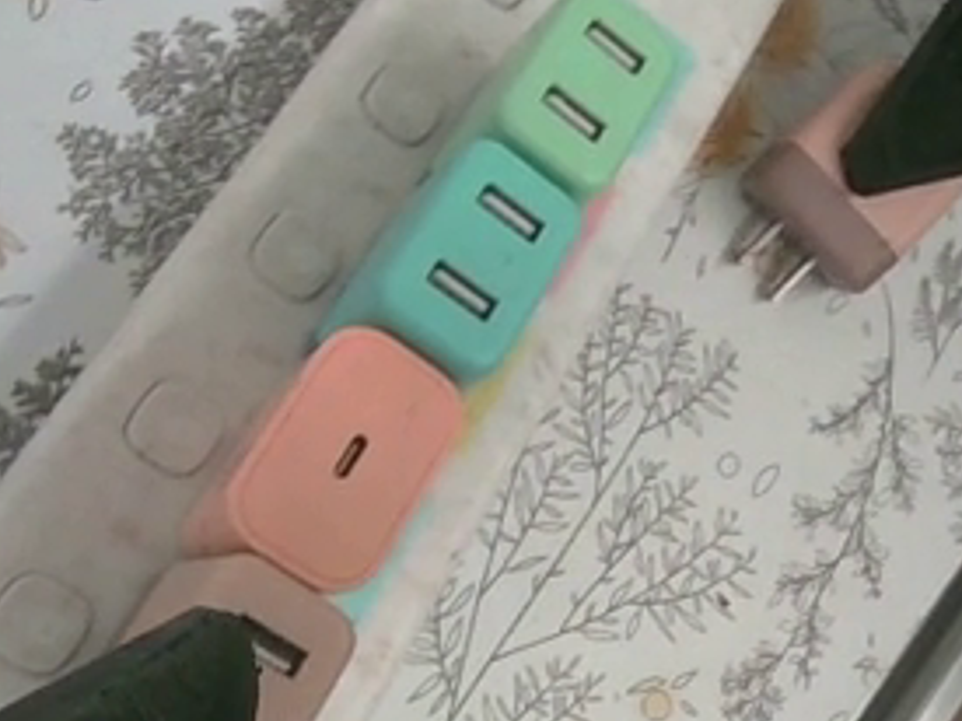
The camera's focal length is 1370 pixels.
If a depth image from this camera shows near things brighter, would the dusty pink plug at pixel (830, 236) appear brighter than the teal plug at pixel (456, 271)?
Answer:
No
Compared with the spot now at the image centre, does the dusty pink plug at pixel (830, 236) slip out of the picture earlier or later when the camera turns right?
Answer:
Later
Shifting the dusty pink plug at pixel (830, 236) which way, right or left in the camera view, would widen the horizontal gap between it and the teal plug at pixel (456, 271)?
Answer:
Right
Does the dusty pink plug at pixel (830, 236) fail to be farther from the lens than the teal plug at pixel (456, 271)?
Answer:
No
